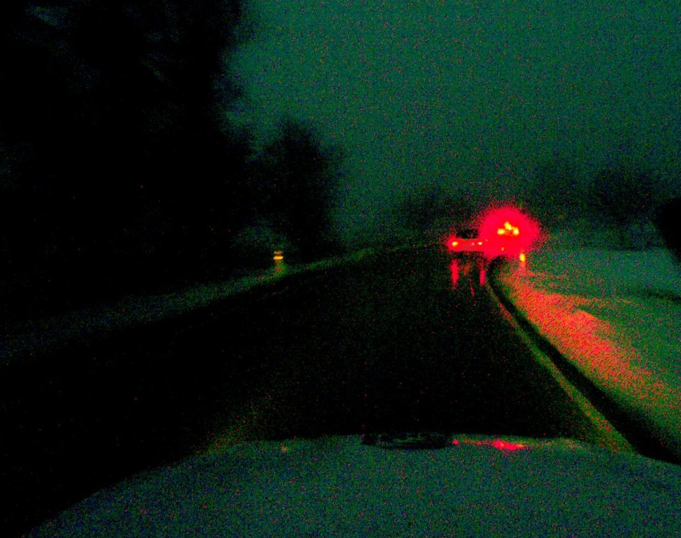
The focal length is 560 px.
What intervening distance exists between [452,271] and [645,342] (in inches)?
803

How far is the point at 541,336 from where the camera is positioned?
7506 mm

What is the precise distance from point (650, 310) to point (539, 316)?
176cm

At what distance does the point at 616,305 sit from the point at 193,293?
9850 mm

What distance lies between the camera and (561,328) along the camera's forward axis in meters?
7.73

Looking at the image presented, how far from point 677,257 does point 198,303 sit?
9.25m

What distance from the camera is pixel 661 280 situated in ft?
44.2

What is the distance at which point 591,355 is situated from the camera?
245 inches

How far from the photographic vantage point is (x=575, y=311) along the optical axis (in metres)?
7.97

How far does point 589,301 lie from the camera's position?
9.25 meters

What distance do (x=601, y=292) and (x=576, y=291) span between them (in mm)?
1059

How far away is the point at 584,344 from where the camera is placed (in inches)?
259

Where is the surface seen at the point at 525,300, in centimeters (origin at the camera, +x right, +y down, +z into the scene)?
(372, 61, 1073)

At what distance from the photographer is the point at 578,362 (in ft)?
20.1

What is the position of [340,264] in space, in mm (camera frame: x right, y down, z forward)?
(142, -227, 21402)

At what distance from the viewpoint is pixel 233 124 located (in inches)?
436

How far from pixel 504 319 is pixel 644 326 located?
7.23ft

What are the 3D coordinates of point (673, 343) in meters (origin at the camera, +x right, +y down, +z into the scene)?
(3.94, 0.86, 6.24)
